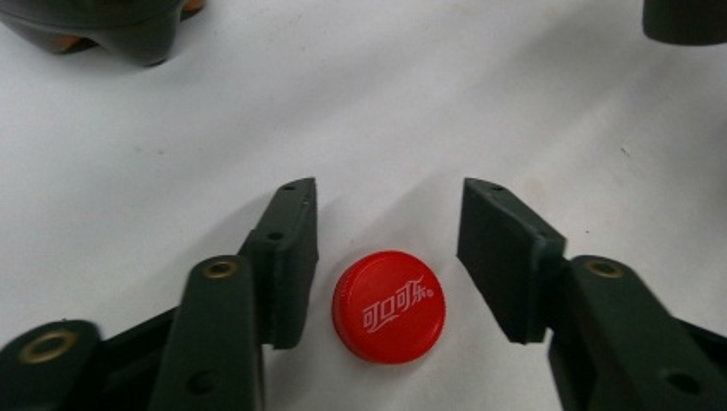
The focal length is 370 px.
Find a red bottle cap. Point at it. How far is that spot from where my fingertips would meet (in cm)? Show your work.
Where the fingertips would meet: pixel (396, 212), depth ~ 11.2 cm
Red bottle cap: pixel (388, 307), depth ~ 10.6 cm
Forward = object depth - fingertip depth = 10.6 - 11.2 = -0.6 cm
Right of the fingertips ~ -0.3 cm
Down from the fingertips ~ 2.7 cm
Total distance = sqrt(forward**2 + right**2 + down**2) = sqrt((-0.6)**2 + (-0.3)**2 + 2.7**2) = 2.8 cm
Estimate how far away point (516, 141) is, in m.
0.142
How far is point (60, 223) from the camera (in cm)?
10.0
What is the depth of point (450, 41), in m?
0.150
